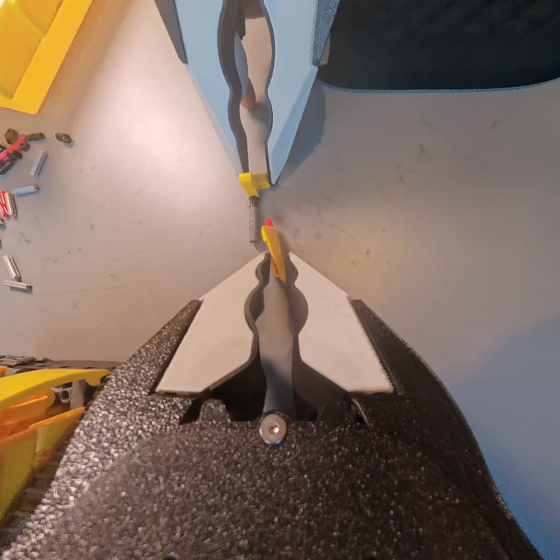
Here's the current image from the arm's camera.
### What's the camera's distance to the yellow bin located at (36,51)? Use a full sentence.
The distance between the lens and the yellow bin located at (36,51) is 19.8 centimetres.

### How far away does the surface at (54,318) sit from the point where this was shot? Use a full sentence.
The surface at (54,318) sits 18.3 centimetres from the camera.

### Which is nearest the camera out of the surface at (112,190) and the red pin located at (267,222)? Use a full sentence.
The nearer to the camera, of the surface at (112,190) and the red pin located at (267,222), is the red pin located at (267,222).

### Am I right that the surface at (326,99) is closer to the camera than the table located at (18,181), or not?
yes

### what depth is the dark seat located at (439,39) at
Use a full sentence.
In camera coordinates, the dark seat located at (439,39) has a depth of 14.1 centimetres.

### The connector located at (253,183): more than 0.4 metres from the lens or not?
no

